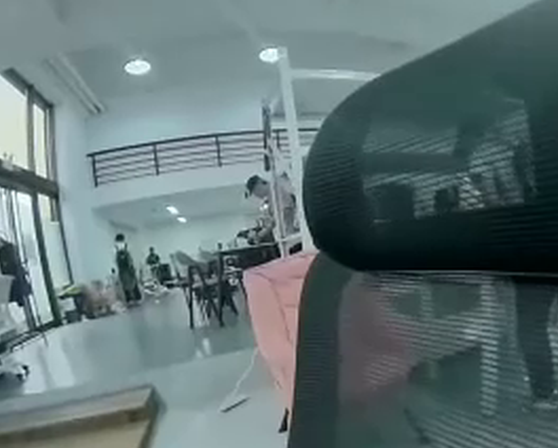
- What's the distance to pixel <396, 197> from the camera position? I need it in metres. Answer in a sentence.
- The z-distance from the camera to pixel <396, 197> is 0.219 metres.
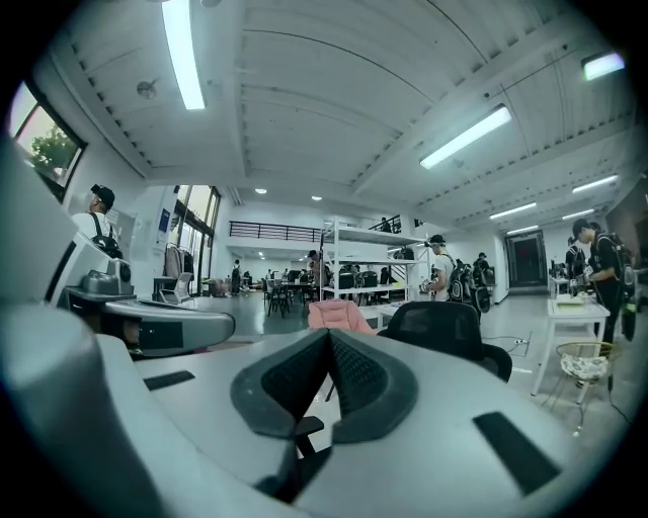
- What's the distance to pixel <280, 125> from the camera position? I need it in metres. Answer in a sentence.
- The z-distance from the camera to pixel <280, 125> is 1.458 metres.
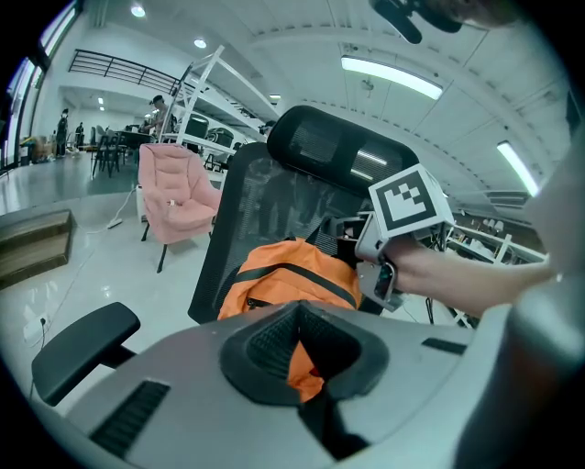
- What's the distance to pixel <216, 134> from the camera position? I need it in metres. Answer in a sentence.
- The z-distance from the camera to pixel <216, 134> is 1.355 metres.
